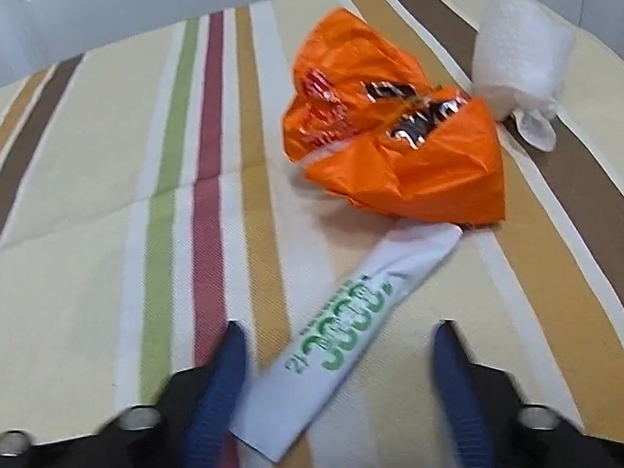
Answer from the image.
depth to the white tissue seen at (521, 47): 17.1 cm
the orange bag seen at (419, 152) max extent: 9.0 cm
